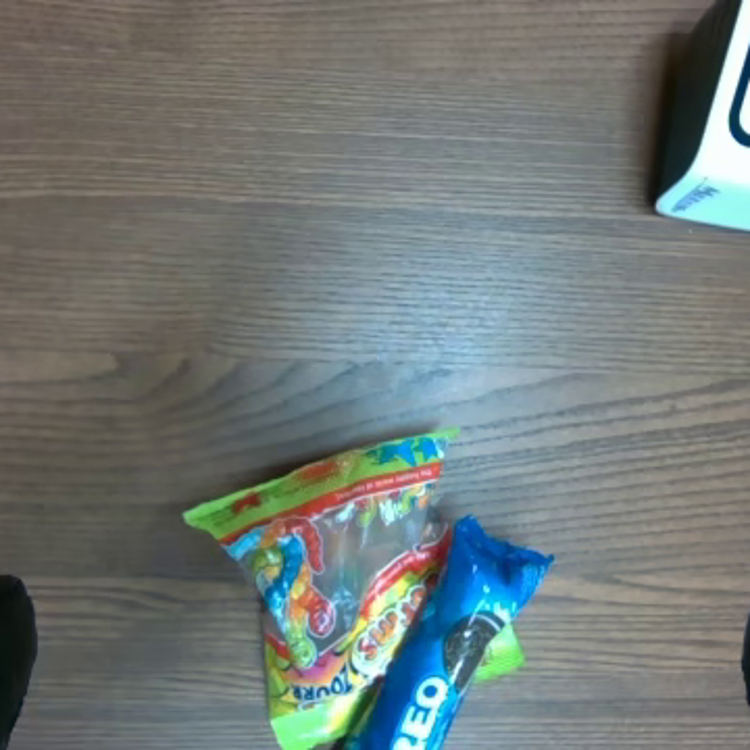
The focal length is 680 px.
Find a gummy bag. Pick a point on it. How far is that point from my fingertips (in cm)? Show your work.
Where the fingertips would meet: pixel (374, 616), depth ≈ 9.5 cm
Gummy bag: pixel (332, 532), depth ≈ 32.9 cm
Forward = object depth - fingertip depth = 32.9 - 9.5 = 23.4 cm
Right of the fingertips ≈ -2.3 cm
Down from the fingertips ≈ 4.1 cm
Straight-line distance = √(forward² + right² + down²) = √(23.4² + (-2.3)² + 4.1²) = 23.9 cm
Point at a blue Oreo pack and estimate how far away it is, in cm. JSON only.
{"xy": [494, 571], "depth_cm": 34.1}
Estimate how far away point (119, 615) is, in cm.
37.1
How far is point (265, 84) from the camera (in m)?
0.389
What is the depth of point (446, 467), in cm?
39.3
